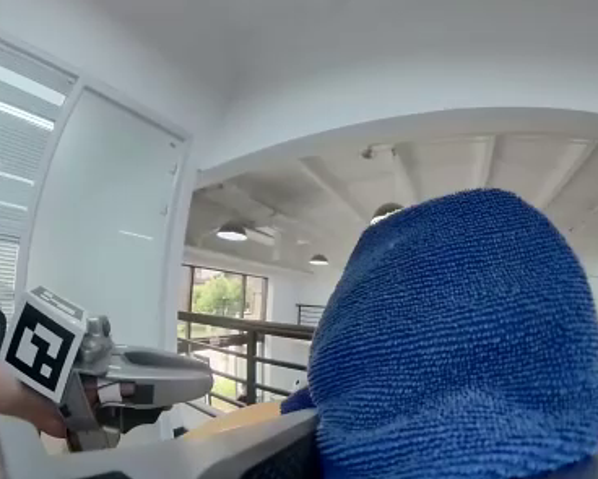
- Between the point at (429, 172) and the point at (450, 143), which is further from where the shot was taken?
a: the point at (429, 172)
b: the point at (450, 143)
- a
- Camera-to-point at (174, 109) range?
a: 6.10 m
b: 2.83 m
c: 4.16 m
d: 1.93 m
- d
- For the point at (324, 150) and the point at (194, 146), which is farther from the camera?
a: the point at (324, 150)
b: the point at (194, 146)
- b
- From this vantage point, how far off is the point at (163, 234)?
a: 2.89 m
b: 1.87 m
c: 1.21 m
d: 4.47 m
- b
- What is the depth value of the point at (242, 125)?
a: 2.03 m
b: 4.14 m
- a
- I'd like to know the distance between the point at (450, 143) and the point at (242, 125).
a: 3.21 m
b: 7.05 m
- a
